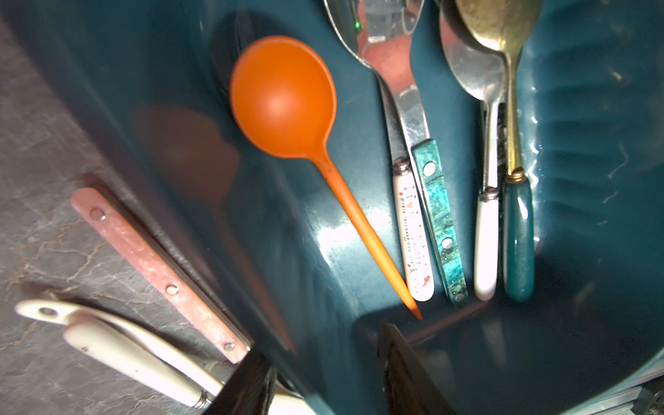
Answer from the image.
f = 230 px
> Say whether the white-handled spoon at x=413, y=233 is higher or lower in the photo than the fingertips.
higher
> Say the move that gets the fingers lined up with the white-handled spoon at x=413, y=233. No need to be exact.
right by 0.05m; up by 0.02m
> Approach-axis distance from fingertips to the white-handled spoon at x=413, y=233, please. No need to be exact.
0.04m
